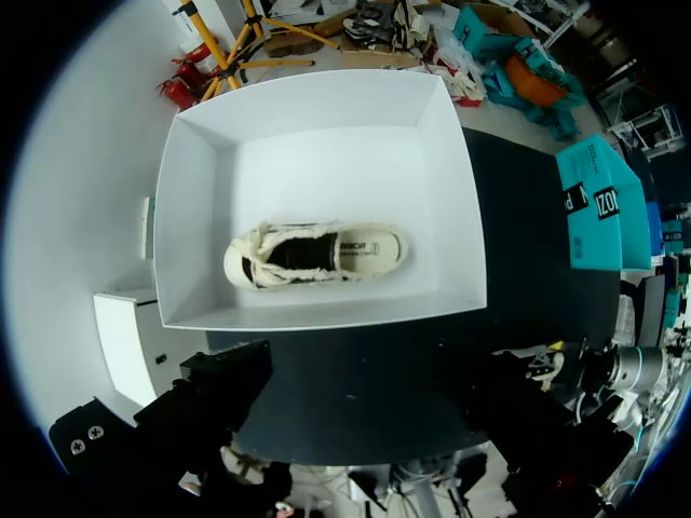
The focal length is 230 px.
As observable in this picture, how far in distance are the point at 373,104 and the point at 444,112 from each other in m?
0.109

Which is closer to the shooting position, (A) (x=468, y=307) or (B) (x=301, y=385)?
(A) (x=468, y=307)

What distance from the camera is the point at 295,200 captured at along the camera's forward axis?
1.117 feet

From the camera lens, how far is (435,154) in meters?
0.285

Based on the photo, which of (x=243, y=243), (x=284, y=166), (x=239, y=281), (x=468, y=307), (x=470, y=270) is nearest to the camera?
(x=468, y=307)

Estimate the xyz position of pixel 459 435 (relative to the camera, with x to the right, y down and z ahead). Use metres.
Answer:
(0.229, 0.363, 0.346)

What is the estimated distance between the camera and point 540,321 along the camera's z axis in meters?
0.346

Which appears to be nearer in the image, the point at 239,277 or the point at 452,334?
the point at 239,277

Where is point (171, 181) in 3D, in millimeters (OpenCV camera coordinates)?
(-251, -116, 227)

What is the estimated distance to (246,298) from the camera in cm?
34.3

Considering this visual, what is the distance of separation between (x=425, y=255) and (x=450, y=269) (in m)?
0.059

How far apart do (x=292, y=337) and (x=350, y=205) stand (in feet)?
0.740

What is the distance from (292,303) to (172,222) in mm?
221

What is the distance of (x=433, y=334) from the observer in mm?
344

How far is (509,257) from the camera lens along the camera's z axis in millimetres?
345

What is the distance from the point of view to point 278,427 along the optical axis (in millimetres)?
345

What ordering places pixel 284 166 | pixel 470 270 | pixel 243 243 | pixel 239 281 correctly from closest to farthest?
pixel 470 270 < pixel 243 243 < pixel 239 281 < pixel 284 166

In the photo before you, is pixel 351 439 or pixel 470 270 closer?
pixel 470 270

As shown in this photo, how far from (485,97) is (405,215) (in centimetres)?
164.6

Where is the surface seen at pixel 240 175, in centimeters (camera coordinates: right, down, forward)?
(-19.4, -15.6, 34.0)

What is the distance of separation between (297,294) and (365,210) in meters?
0.164

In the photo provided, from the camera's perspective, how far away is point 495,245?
345 millimetres

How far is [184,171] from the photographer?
253mm
